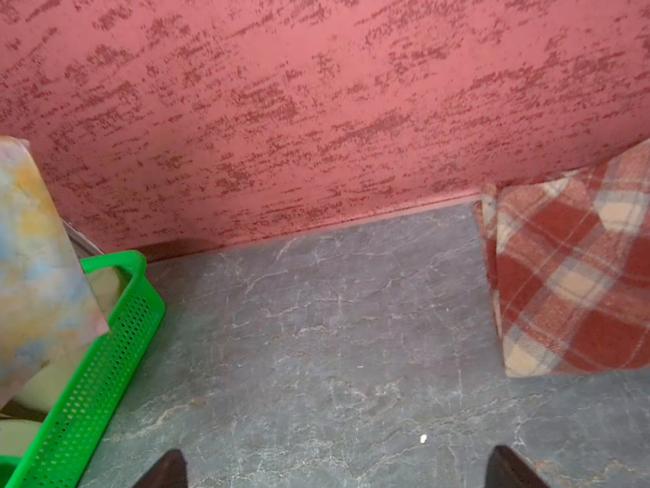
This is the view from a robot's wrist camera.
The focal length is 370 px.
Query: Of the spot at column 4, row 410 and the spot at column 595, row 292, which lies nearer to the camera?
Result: the spot at column 595, row 292
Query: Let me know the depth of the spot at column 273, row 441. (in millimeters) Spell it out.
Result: four hundred three millimetres
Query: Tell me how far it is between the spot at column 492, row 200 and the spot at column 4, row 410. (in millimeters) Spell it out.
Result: seven hundred five millimetres
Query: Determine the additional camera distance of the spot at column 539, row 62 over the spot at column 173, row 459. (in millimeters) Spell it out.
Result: two hundred ninety-three millimetres
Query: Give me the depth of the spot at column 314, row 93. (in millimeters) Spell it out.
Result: four hundred fifty millimetres
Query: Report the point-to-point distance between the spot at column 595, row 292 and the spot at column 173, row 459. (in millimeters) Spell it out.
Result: three hundred fifty-six millimetres
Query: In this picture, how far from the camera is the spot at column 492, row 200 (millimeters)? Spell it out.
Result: four hundred thirty-two millimetres
